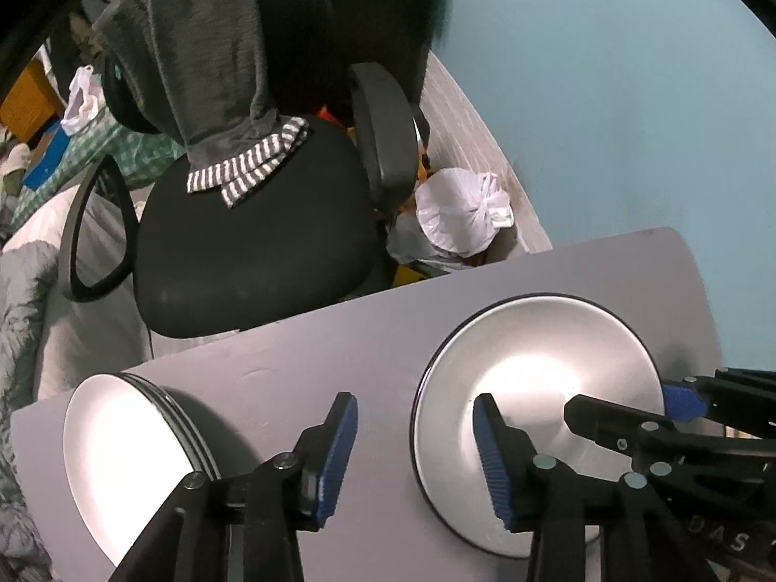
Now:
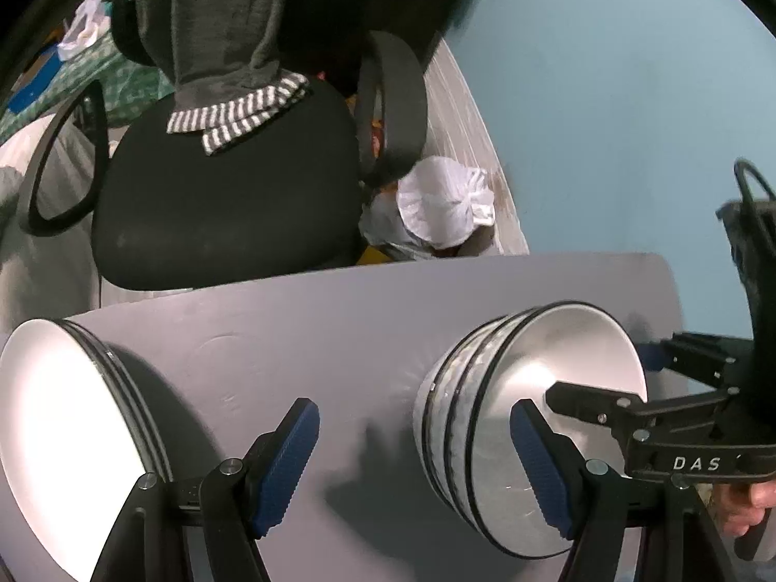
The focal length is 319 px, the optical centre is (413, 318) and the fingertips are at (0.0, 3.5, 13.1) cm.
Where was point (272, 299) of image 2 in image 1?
[305, 332]
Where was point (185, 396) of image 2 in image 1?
[234, 424]
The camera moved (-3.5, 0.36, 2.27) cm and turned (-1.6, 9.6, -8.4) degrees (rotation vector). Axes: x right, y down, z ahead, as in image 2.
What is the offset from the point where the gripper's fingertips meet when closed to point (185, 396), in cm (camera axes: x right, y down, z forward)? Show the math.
Match in image 1: (234, 424)
Lens distortion: too large to triangulate
Estimated depth ≈ 14.5 cm
Right of the camera ≈ -13.0 cm
Down from the camera ≈ 4.5 cm
From the fingertips = (right, down, depth) − fingertips = (-13.0, 4.5, 14.5) − (0.0, 3.5, 13.1) = (-13.0, 1.0, 1.4) cm
Between the fingers? no
